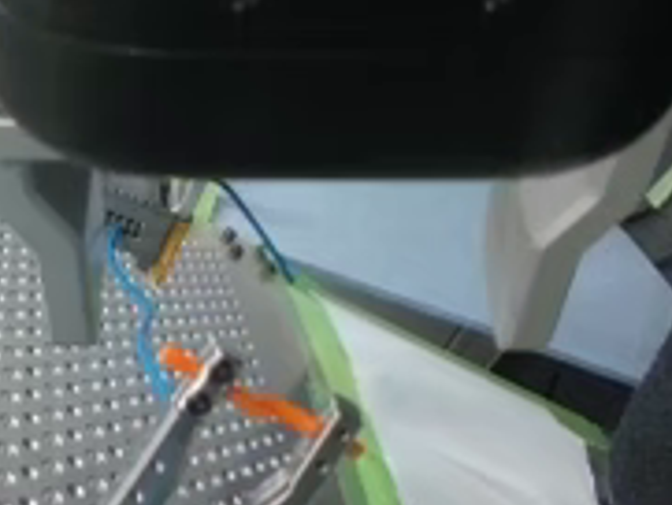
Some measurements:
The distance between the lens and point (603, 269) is 1.224 meters.
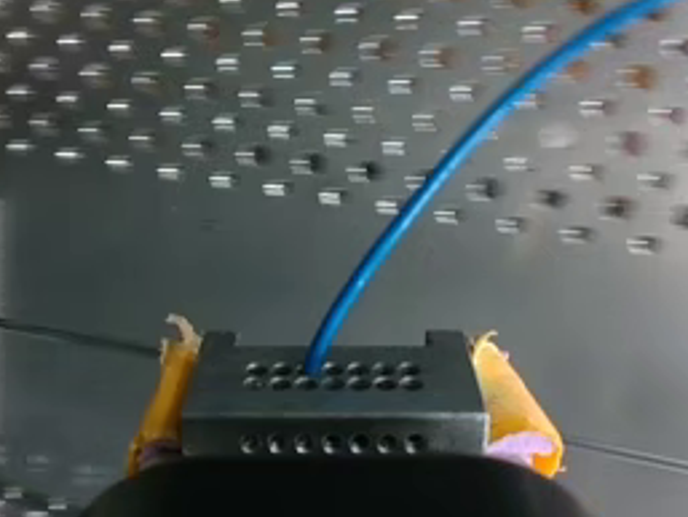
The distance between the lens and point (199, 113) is 0.279 meters.
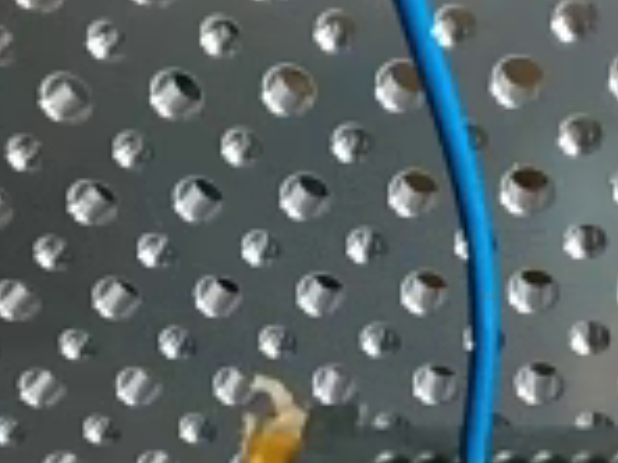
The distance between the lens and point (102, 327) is 0.252 meters.
